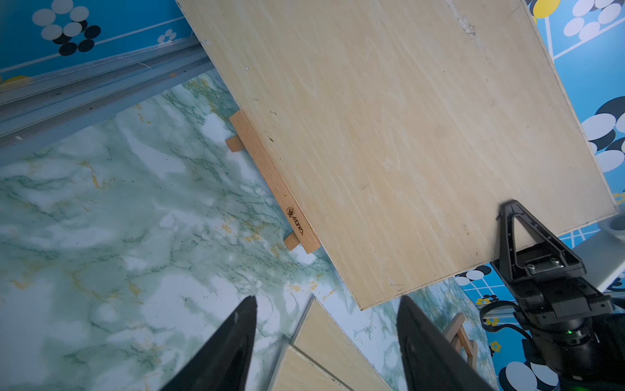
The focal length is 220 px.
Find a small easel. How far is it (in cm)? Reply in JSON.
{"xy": [270, 179], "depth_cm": 29.8}
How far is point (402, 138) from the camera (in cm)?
24.5
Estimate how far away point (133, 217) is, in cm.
20.8
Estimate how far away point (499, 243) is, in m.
0.251
